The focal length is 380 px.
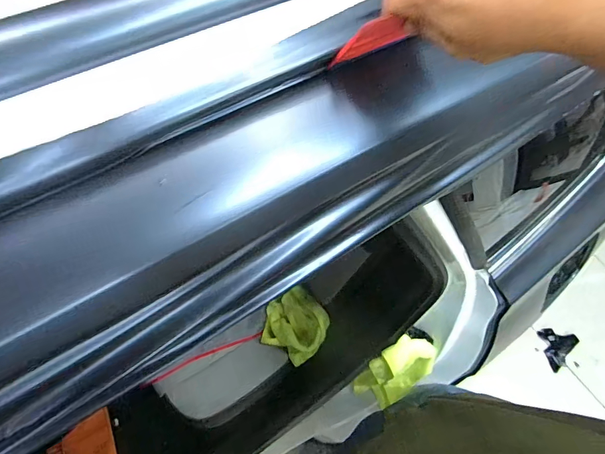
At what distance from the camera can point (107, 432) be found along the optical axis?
129.0 cm

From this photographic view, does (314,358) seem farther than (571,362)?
No

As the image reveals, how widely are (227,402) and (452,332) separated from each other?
0.654 metres

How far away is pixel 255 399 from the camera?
1.116 metres

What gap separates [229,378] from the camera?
1097 mm

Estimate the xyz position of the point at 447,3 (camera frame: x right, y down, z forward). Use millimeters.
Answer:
(93, -142, 240)

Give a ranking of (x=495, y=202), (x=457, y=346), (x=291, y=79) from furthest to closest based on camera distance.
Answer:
(x=457, y=346) → (x=495, y=202) → (x=291, y=79)

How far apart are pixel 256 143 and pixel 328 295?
72.8 cm

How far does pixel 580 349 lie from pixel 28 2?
2.489 metres

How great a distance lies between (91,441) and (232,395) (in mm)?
570

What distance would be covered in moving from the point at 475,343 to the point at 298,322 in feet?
1.576

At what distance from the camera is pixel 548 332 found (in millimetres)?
1845

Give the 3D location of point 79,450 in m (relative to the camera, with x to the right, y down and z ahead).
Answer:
(-0.719, 0.722, 1.261)

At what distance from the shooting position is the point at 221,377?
3.582 feet

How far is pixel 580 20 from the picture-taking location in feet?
0.683

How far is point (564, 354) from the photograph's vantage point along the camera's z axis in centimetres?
180.4

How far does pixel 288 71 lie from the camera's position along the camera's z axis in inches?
12.64

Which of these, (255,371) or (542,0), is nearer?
(542,0)

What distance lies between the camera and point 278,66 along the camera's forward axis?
0.321 metres

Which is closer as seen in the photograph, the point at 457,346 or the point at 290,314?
the point at 457,346

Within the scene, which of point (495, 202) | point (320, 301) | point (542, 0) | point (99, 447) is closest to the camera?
point (542, 0)

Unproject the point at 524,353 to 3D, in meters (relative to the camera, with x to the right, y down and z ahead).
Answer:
(1.104, 0.627, 1.856)

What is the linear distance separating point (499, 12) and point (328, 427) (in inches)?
51.98
